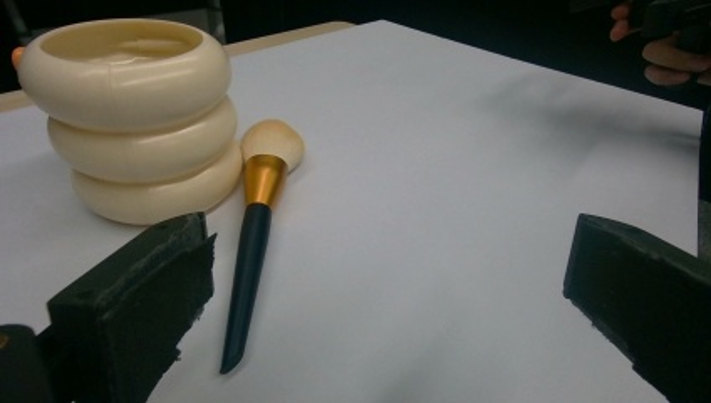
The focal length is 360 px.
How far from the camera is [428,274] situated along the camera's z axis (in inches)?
8.57

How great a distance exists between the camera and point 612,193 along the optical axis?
0.305 meters

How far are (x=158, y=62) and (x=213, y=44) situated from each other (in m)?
0.039

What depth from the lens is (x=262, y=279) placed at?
0.203 m

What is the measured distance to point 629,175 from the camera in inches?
13.06

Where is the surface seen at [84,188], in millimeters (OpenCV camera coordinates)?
(-154, -7, 206)

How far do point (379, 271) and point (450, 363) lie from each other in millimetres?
63

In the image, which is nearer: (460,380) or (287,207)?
(460,380)

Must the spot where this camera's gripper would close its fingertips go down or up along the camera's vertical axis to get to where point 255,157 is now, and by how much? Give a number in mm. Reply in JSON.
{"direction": "up", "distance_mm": 37}

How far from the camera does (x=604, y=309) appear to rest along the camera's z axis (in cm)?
7.7

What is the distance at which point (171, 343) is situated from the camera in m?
0.070

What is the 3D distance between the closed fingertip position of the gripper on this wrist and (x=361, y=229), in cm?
13.0

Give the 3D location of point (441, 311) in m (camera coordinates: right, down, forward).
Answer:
(0.048, 0.060, 0.198)

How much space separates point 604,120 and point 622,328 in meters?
0.440

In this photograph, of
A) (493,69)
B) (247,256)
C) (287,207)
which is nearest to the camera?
(247,256)

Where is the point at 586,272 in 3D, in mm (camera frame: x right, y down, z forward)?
(52, 16, 80)

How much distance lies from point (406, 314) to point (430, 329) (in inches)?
0.56

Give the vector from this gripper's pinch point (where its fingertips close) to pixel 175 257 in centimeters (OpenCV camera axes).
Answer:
(-4.5, 0.4, -4.3)

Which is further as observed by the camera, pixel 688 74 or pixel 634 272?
pixel 688 74

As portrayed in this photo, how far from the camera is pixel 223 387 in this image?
0.157 meters

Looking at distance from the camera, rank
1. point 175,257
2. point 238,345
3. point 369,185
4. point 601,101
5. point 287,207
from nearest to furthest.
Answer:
point 175,257
point 238,345
point 287,207
point 369,185
point 601,101

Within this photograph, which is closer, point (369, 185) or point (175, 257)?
point (175, 257)

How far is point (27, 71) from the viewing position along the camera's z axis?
171 millimetres

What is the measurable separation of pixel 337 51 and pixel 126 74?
0.394 m

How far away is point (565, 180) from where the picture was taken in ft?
1.028

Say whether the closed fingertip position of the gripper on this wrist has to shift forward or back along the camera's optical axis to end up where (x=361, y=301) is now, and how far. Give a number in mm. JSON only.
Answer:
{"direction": "forward", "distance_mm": 86}

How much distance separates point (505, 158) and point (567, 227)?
0.092 metres
